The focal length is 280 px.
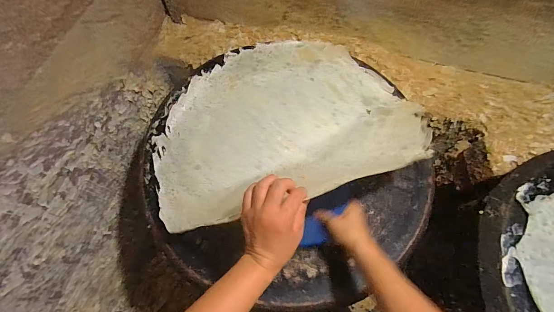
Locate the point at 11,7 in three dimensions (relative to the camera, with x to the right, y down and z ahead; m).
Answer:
(-0.465, -0.260, 0.485)

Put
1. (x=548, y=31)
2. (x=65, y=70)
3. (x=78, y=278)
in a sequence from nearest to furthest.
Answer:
(x=65, y=70) < (x=548, y=31) < (x=78, y=278)

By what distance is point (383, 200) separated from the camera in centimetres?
55.1

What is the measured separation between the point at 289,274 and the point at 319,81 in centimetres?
43.1

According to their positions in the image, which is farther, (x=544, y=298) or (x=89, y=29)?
(x=89, y=29)

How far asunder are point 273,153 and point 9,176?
0.527m

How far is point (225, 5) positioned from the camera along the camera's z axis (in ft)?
2.824

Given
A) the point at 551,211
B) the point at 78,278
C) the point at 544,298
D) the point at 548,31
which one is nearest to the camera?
the point at 544,298

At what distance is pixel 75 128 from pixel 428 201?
31.89 inches

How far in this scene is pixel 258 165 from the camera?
59.0cm

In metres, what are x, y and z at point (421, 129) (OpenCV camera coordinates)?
(0.272, -0.050, 0.524)

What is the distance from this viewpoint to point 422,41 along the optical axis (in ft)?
2.502

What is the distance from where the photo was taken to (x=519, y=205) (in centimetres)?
54.0

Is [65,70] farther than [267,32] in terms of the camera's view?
No

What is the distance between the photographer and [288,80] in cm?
67.3

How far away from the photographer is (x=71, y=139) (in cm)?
66.3

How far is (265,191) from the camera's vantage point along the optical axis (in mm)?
344

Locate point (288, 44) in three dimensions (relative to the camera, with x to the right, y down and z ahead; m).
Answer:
(0.029, -0.282, 0.701)

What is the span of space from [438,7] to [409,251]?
60.0 centimetres

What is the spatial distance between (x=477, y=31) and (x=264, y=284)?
80.6 cm

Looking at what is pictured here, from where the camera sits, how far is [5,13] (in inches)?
18.86

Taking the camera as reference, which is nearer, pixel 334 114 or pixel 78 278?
pixel 334 114

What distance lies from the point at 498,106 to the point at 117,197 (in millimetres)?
1153
